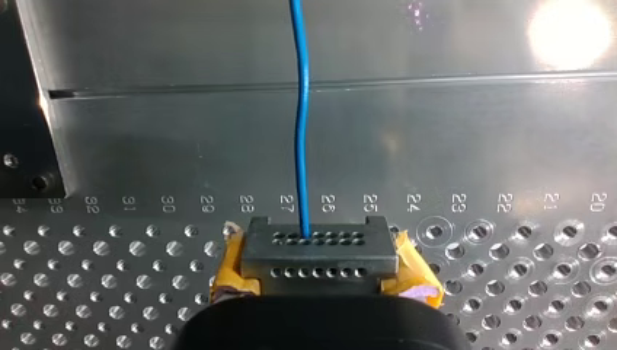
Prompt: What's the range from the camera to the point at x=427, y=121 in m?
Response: About 0.19 m.

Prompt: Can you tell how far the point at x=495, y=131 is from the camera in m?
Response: The depth is 0.19 m.

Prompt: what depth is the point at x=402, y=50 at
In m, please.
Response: The depth is 0.18 m.

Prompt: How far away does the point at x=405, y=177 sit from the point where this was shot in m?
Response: About 0.20 m.

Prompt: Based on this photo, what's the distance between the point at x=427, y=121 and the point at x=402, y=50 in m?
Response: Just about 0.03 m.

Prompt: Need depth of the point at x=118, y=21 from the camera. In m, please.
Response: 0.19 m.

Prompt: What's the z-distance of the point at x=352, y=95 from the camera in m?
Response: It's roughly 0.19 m from the lens.

